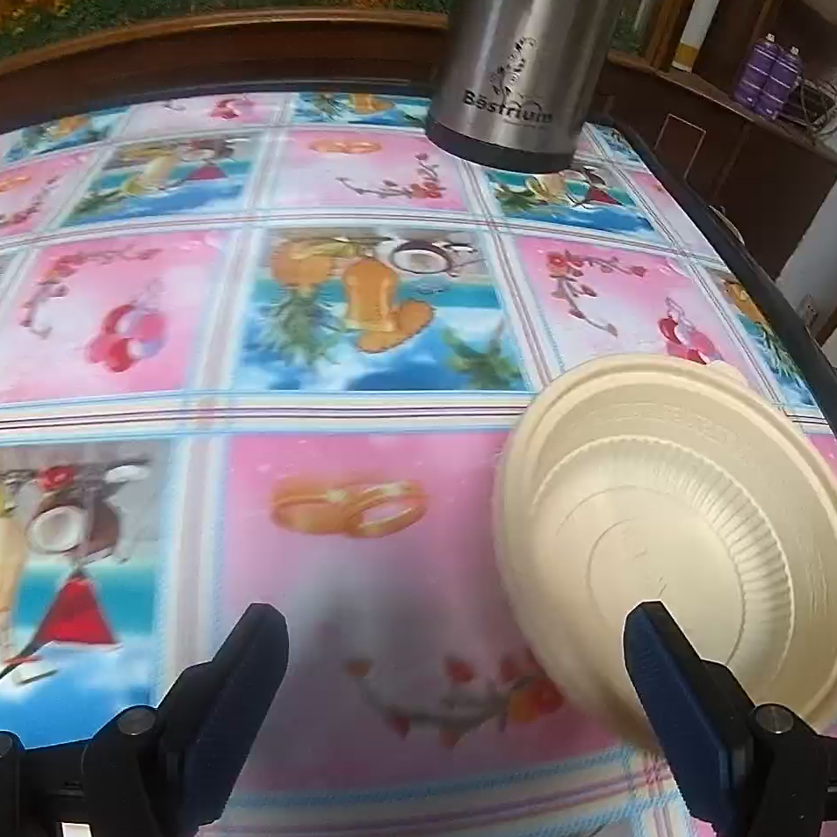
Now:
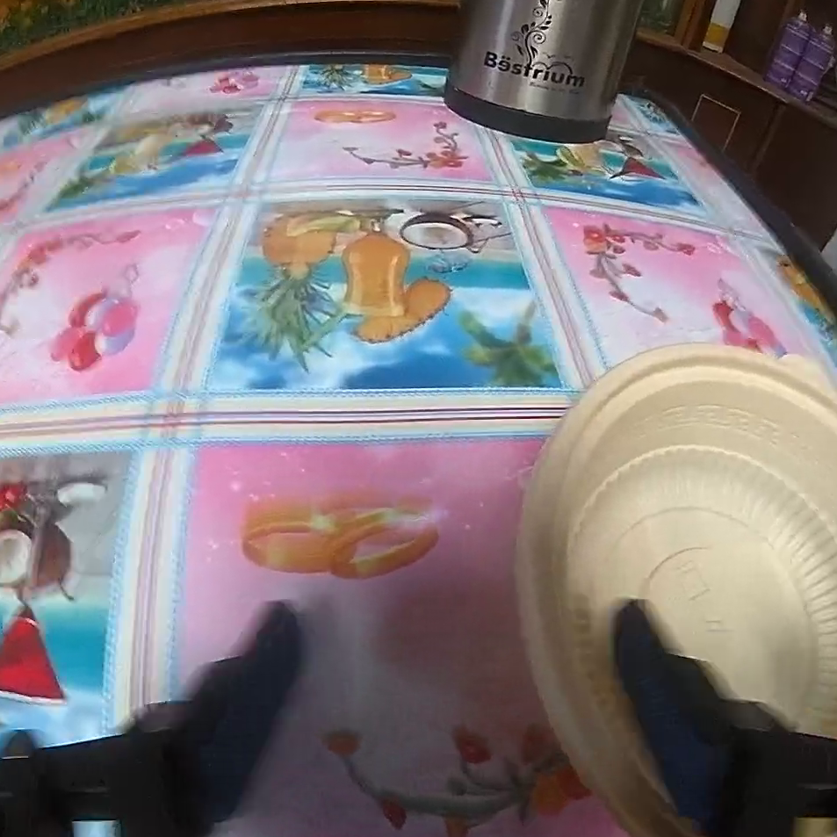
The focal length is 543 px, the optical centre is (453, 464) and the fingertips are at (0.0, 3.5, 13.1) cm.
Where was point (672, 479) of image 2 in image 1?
[616, 463]
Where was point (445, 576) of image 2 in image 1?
[435, 537]
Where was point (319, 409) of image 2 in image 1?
[329, 406]
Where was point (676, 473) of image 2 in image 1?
[619, 458]
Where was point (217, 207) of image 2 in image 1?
[228, 230]
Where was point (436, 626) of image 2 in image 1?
[430, 576]
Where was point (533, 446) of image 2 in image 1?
[503, 436]
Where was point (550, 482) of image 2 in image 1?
[515, 464]
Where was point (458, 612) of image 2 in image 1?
[446, 565]
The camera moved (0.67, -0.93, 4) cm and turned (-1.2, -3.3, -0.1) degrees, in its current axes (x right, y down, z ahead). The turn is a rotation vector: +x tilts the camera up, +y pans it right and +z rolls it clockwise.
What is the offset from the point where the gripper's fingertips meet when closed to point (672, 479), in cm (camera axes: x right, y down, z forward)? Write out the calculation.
Same point in image 1: (616, 463)
Lens distortion: small
With the camera's turn undone = (616, 463) rotated by (1.2, 3.3, 0.1) degrees = (651, 452)
Parallax in y = 452 - 479 = -27 px
Pixels from centre = 452 - 464 = -12 px
Depth = (focal length * move down - pixels from centre * move ahead) / parallax = (543 * (-0.93) - (-12) * 4) / (-27) = (-504.99 - (-48)) / (-27) = -456.99 / (-27) = 16.9 cm
Right of the camera: about 7.2 cm
Down from the camera: about 0.5 cm
From the fingertips = (right, down, depth) - fingertips = (7.2, 0.5, 16.9) - (0.0, 3.5, 13.1) = (7.2, -3.0, 3.8) cm
Is that point where the fingertips would close? no
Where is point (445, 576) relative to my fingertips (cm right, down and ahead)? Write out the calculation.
Same point in image 1: (435, 537)
Lens distortion: small
With the camera's turn undone = (435, 537) rotated by (1.2, 3.3, 0.1) degrees = (466, 525)
Parallax in y = 525 - 576 = -51 px
Pixels from centre = 525 - 464 = 61 px
Depth = (focal length * move down - pixels from centre * move ahead) / parallax = (543 * (-0.93) - 61 * 4) / (-51) = (-504.99 - 244) / (-51) = -748.99 / (-51) = 14.7 cm
Right of the camera = (x - centre x) * depth / focal length = (445 - 453) * 14.7 / 543 = -0.2 cm
Down from the camera = (y - centre y) * depth / focal length = (576 - 464) * 14.7 / 543 = 3.0 cm
From the fingertips = (right, down, depth) - fingertips = (-0.2, 3.0, 14.7) - (0.0, 3.5, 13.1) = (-0.2, -0.5, 1.6) cm
Is that point where the fingertips would close? no
